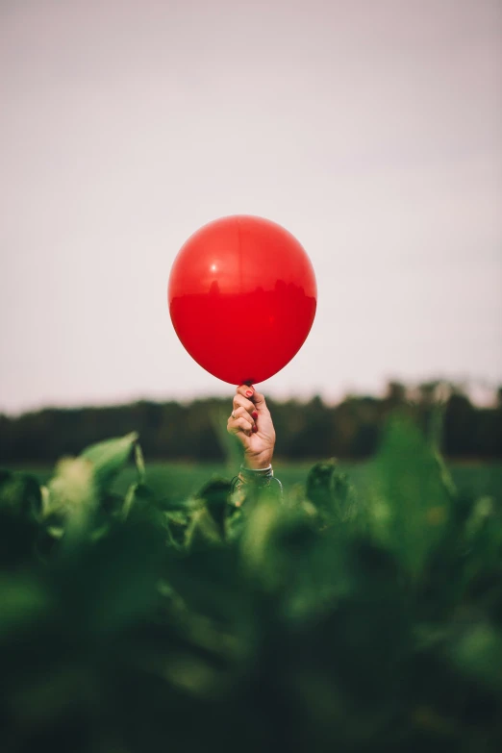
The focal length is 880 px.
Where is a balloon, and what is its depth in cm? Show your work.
Position in the image: (242, 297)
Opposite edges: (240, 214), (244, 382)
Size in pixels = √((244 − 240)² + (382 − 214)²) = 168 px
Physical size ≈ 28.5 cm
Distance from the camera = focal length × physical size / size in pixels = 880 × 28.5 / 168 = 149.3 cm
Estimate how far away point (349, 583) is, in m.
0.617
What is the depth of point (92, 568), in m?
0.603
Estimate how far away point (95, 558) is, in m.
0.603
